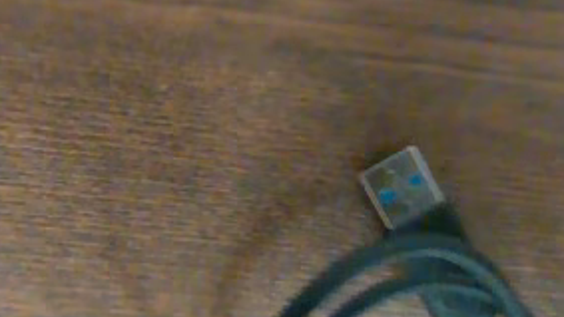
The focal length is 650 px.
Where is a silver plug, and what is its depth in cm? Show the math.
Location: (401, 196)
Edges: (371, 205), (430, 172)
Size in the image = √((430 − 371)² + (205 − 172)²) = 68 px
Actual size ≈ 1.4 cm
Distance = focal length × actual size / size in the image = 650 × 1.4 / 68 = 13.4 cm
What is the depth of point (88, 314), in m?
0.13
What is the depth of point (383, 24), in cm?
13.0
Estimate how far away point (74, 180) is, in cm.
12.7
